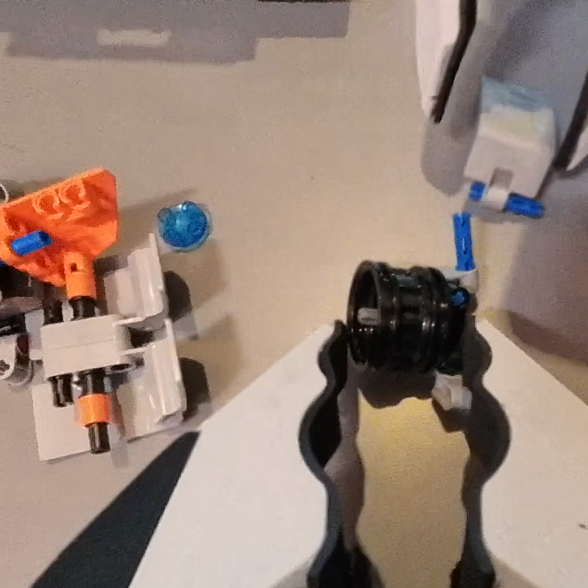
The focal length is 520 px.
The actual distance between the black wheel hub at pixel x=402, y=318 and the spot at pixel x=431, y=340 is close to 0.010 metres.
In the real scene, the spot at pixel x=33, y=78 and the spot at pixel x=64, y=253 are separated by 0.081 metres, point to point.
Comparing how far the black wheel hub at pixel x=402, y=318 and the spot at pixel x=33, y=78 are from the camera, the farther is the spot at pixel x=33, y=78.
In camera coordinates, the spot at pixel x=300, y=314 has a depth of 0.170 metres.
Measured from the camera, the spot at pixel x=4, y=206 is 0.171 metres away.
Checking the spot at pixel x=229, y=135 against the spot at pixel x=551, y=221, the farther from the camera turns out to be the spot at pixel x=229, y=135.
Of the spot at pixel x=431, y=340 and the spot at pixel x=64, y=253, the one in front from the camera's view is the spot at pixel x=431, y=340.
